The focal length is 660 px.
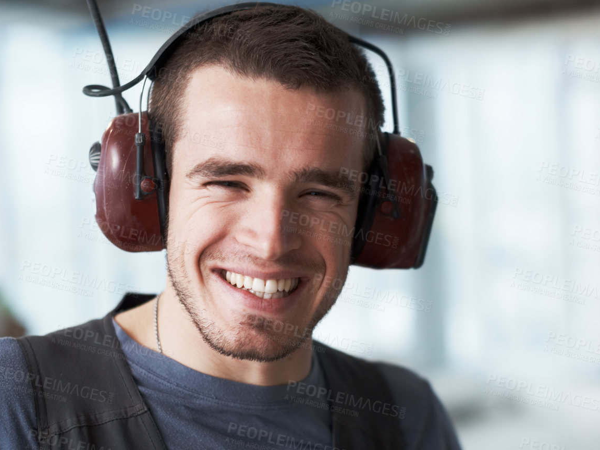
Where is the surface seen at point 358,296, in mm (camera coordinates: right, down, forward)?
(528, 639, 5913)

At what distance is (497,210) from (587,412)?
1599 millimetres

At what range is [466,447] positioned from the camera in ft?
15.1

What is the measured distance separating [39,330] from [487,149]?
436 centimetres

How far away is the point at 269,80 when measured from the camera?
40.3 inches

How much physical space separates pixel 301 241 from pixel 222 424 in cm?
31

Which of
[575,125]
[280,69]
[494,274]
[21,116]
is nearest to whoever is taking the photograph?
[280,69]

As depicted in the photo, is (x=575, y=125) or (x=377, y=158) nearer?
(x=377, y=158)

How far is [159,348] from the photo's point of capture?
3.63 ft

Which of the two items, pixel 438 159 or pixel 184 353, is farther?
pixel 438 159

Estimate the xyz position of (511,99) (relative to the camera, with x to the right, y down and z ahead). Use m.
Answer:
(1.56, -0.92, 4.85)

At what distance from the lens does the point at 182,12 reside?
5.86 metres

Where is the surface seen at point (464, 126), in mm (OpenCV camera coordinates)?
(1337, -799, 5340)

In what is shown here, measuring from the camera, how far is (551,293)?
4.35 meters

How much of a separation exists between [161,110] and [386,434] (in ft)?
2.25

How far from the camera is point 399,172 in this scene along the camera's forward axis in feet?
3.85

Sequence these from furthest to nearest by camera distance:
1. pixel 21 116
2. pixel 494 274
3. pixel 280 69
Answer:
pixel 21 116
pixel 494 274
pixel 280 69

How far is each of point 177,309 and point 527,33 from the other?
4321mm

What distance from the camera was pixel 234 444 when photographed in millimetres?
1031

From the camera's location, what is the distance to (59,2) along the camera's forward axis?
5672 millimetres

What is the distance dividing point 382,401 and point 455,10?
4.66 meters

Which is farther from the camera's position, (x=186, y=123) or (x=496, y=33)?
(x=496, y=33)

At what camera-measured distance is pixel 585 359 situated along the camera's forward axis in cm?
407
